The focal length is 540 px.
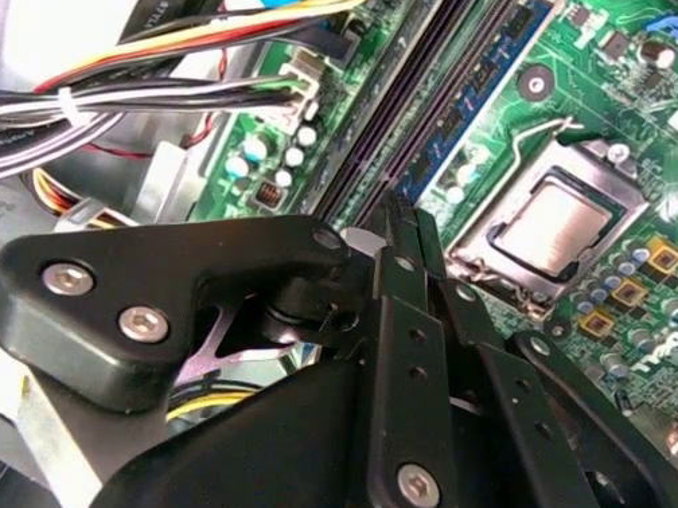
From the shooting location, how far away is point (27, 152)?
139 millimetres

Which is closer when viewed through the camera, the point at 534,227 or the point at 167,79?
the point at 167,79

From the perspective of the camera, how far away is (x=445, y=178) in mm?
192

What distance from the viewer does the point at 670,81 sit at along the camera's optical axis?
16.8 cm

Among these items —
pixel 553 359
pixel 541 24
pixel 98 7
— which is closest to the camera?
pixel 553 359

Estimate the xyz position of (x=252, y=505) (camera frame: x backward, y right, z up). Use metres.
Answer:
(-0.061, -0.010, -0.029)

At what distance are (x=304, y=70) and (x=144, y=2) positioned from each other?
49 millimetres

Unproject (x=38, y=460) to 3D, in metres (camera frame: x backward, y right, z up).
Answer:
(-0.075, -0.042, -0.029)

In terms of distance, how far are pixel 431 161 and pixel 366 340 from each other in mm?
109

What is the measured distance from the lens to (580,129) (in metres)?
0.178

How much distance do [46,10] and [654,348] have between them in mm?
269

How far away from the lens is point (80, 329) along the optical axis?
0.230ft

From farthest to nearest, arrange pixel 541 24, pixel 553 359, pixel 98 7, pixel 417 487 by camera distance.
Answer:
pixel 98 7, pixel 541 24, pixel 553 359, pixel 417 487

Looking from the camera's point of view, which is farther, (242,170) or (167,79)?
(242,170)

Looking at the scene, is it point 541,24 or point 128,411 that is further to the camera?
point 541,24

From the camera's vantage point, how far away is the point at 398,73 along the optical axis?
0.170 meters

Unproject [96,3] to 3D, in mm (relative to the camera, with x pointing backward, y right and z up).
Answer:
(-187, -84, 87)

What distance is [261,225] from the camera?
113mm

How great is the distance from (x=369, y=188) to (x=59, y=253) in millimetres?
127

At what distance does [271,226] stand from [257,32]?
0.159 feet

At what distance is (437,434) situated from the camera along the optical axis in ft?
0.243

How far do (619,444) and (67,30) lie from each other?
8.33 inches

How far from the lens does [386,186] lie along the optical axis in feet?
0.632
